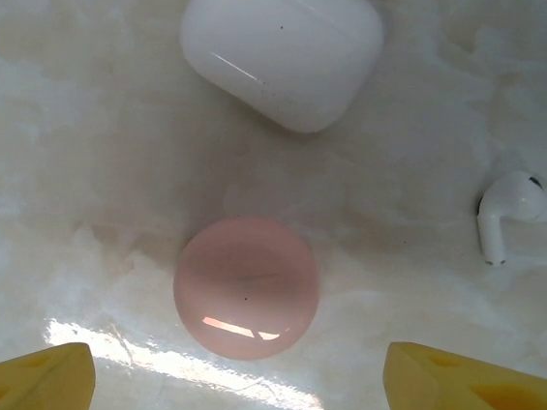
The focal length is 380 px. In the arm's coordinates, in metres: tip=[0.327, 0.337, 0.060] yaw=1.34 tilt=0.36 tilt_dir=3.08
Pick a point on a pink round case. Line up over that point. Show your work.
Pink round case: at (247, 299)
Going straight down, the gripper lands at: (244, 318)
Offset right in the image: about 0.000 m
Offset up in the image: about 0.007 m
Image right, in the arm's axes = (cos(yaw), sin(yaw)) = (cos(1.34), sin(1.34)) = (0.229, 0.973)
Image up, in the arm's axes = (-sin(yaw), cos(yaw)) = (-0.973, 0.229)
Move = offset right * image right + offset up * image up = 0.000 * (0.229, 0.973) + 0.007 * (-0.973, 0.229) = (-0.007, 0.002) m
Target = tip + move = (0.327, 0.337) + (-0.007, 0.002) = (0.320, 0.339) m
Distance to move = sqrt((-0.007)^2 + 0.002^2) = 0.007 m
Lined up before the move (within 0.02 m)? 0.007 < 0.02, so yes
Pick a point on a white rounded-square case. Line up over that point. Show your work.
White rounded-square case: at (283, 47)
Going straight down, the gripper lands at: (244, 318)
Offset right in the image: about 0.011 m
Offset up in the image: about 0.084 m
Image right, in the arm's axes = (cos(yaw), sin(yaw)) = (cos(1.34), sin(1.34)) = (0.229, 0.973)
Image up, in the arm's axes = (-sin(yaw), cos(yaw)) = (-0.973, 0.229)
Move = offset right * image right + offset up * image up = 0.011 * (0.229, 0.973) + 0.084 * (-0.973, 0.229) = (-0.079, 0.030) m
Target = tip + move = (0.327, 0.337) + (-0.079, 0.030) = (0.248, 0.367) m
Distance to move = sqrt((-0.079)^2 + 0.030^2) = 0.085 m
Lined up before the move (within 0.02 m)? 0.085 >= 0.02, so no
